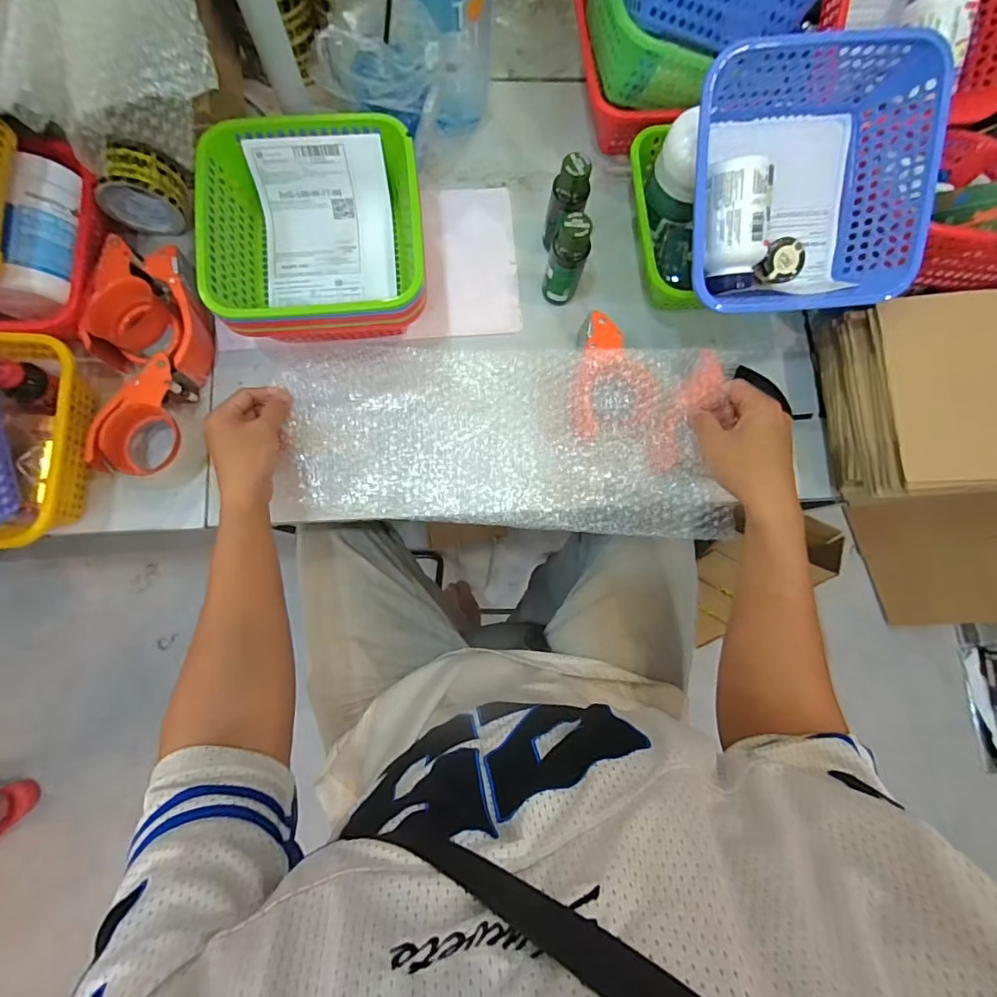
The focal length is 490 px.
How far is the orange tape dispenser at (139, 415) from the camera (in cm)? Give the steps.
Endpoints: (154, 355), (154, 476)
Real span ≈ 13.8 cm
Apparent span = 476 - 355 = 121 px
Depth = focal length × real span / apparent span = 490 × 13.8 / 121 = 55.9 cm
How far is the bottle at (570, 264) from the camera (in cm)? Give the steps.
Endpoints: (582, 212), (551, 303)
Real span ≈ 11.1 cm
Apparent span = √((582 - 551)² + (303 - 212)²) = 96 px
Depth = focal length × real span / apparent span = 490 × 11.1 / 96 = 56.7 cm
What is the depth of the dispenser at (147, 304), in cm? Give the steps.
Endpoints: (82, 311), (216, 349)
Real span ≈ 16.2 cm
Apparent span = √((216 - 82)² + (349 - 311)²) = 139 px
Depth = focal length × real span / apparent span = 490 × 16.2 / 139 = 57.1 cm
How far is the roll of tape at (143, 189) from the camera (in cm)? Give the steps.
Endpoints: (96, 188), (192, 188)
Real span ≈ 11.3 cm
Apparent span = 192 - 96 = 96 px
Depth = focal length × real span / apparent span = 490 × 11.3 / 96 = 57.7 cm
